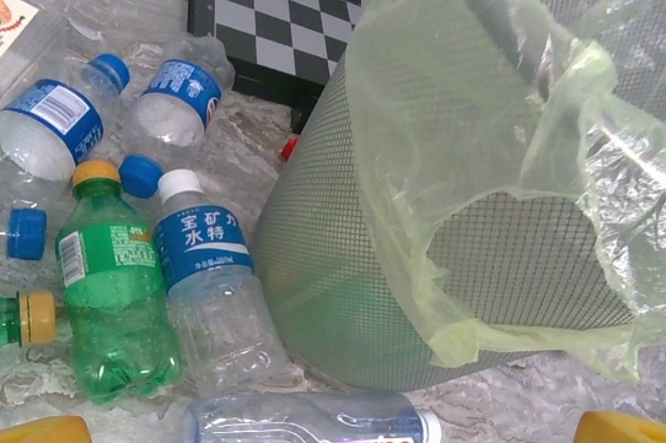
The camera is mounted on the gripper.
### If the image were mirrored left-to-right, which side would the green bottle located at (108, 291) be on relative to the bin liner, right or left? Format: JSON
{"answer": "right"}

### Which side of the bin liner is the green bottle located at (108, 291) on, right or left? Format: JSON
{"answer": "left"}

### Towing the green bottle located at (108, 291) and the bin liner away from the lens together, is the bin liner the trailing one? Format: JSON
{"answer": "yes"}

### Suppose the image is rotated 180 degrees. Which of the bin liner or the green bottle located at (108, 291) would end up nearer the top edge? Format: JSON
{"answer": "the green bottle"}

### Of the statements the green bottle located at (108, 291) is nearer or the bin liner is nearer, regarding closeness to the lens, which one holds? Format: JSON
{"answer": "the bin liner is nearer"}

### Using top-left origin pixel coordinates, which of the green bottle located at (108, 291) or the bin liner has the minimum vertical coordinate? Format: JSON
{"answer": "the bin liner"}

